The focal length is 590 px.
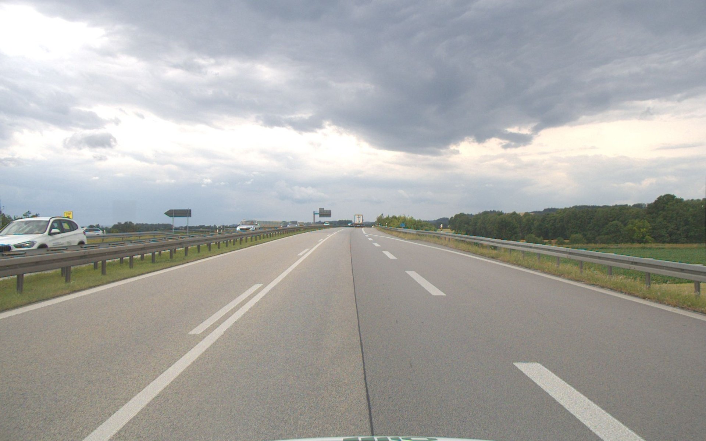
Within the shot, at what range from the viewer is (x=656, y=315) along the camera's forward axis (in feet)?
32.2

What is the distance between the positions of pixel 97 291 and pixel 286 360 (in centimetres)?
718

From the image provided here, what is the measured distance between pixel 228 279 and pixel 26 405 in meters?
10.3

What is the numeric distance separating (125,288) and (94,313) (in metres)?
3.56

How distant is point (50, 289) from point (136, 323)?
4.31 m

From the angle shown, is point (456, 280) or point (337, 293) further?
point (456, 280)

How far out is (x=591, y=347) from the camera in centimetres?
729

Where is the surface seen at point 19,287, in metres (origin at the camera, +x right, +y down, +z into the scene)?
(-7.36, 1.47, 12.86)

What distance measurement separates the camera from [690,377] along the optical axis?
5.94 metres

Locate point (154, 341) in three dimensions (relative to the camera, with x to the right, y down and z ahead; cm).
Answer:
(-256, 149, 742)

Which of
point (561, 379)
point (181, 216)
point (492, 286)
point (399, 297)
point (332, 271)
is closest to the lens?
point (561, 379)

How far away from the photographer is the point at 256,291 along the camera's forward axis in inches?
502

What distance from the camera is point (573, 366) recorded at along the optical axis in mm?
6357

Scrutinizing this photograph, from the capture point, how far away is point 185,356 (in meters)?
6.72

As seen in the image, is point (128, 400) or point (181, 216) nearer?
point (128, 400)

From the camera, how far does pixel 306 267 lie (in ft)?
62.9

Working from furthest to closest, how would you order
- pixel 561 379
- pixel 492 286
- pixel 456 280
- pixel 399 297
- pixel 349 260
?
pixel 349 260 → pixel 456 280 → pixel 492 286 → pixel 399 297 → pixel 561 379

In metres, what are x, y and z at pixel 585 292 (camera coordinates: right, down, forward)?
(4.96, 1.58, 12.97)

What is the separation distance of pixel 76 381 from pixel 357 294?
7.22 m

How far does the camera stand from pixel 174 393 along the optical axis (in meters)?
5.24

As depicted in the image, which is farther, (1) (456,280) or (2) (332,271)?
(2) (332,271)

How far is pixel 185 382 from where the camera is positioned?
5.61 metres

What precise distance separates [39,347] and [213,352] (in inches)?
81.4
